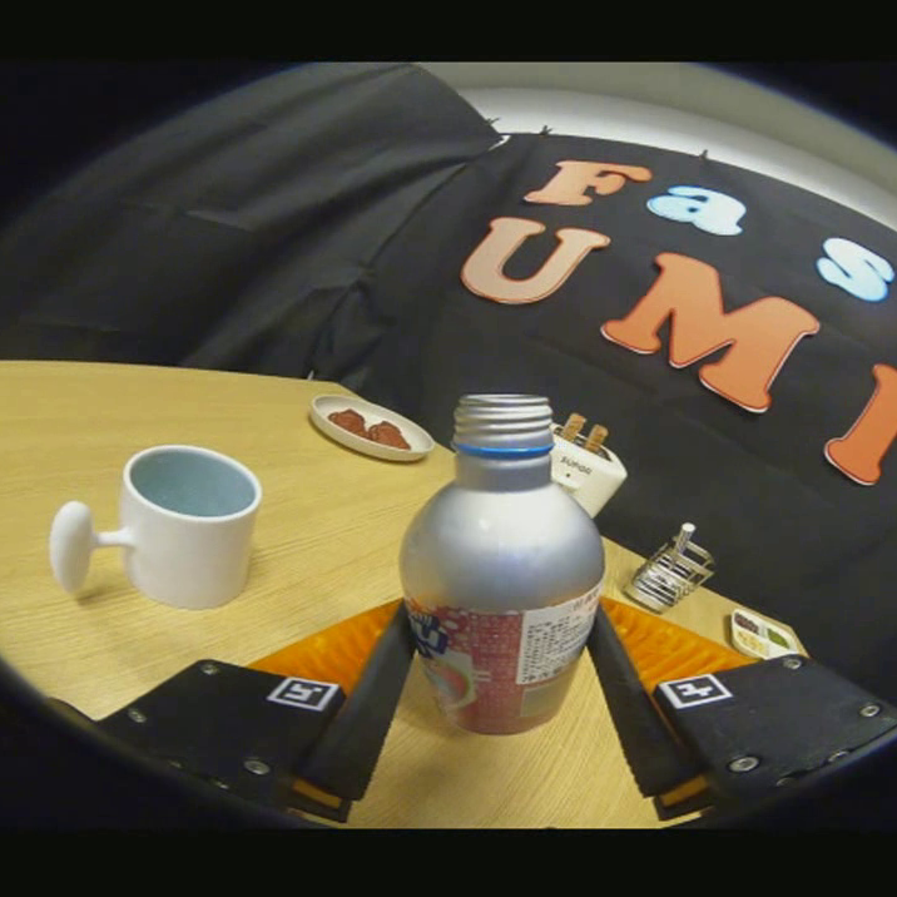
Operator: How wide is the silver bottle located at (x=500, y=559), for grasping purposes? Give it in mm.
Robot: 59
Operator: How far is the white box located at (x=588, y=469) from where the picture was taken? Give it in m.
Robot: 0.474
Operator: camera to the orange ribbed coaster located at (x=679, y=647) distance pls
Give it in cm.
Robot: 10.0
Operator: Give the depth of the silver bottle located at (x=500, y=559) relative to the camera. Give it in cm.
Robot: 10.0
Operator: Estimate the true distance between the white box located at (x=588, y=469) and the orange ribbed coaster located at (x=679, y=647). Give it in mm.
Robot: 382
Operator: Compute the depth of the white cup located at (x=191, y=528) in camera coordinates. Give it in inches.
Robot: 5.4
